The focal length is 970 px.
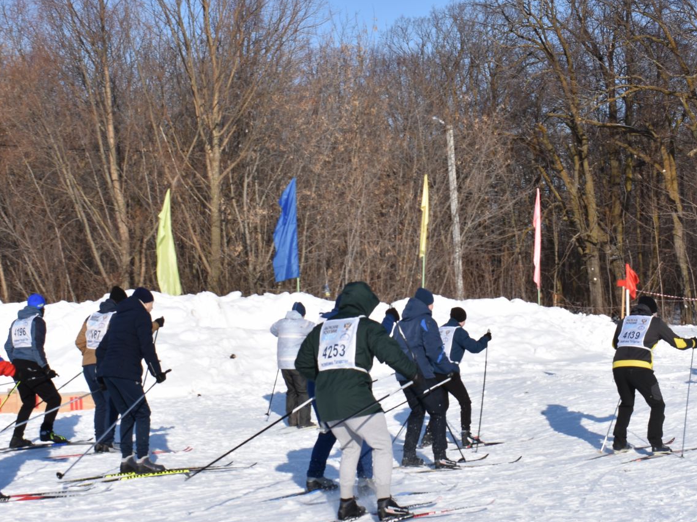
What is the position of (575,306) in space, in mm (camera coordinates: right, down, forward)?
(8306, 1676, 35275)

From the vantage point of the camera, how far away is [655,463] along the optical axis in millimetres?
9845

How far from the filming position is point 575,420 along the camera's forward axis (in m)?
13.7

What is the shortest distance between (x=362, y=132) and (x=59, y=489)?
83.9ft

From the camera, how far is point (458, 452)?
11697 mm

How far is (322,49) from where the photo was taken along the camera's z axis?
34.9 m

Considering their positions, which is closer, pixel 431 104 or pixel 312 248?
pixel 312 248

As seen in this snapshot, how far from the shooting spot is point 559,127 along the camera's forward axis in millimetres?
40123

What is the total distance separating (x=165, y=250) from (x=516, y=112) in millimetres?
19963

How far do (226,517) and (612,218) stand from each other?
33.4m

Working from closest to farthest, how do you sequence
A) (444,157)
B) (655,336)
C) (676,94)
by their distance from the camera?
1. (655,336)
2. (676,94)
3. (444,157)

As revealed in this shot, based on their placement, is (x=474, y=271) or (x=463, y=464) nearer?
(x=463, y=464)

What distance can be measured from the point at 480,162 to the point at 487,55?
7.17 metres

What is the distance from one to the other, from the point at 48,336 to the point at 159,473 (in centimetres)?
1039

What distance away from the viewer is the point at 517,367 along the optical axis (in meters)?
20.9

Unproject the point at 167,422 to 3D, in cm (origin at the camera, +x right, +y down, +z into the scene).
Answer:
(-277, 248, 1505)

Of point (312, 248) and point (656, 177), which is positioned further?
point (656, 177)

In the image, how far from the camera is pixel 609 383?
1710 centimetres

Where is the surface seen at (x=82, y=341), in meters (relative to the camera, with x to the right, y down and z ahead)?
(-3.49, 1.06, 12.90)

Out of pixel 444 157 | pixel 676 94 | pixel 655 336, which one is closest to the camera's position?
pixel 655 336

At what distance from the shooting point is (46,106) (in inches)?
1272

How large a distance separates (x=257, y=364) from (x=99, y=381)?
8.86m

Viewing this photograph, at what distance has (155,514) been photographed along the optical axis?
8.46m
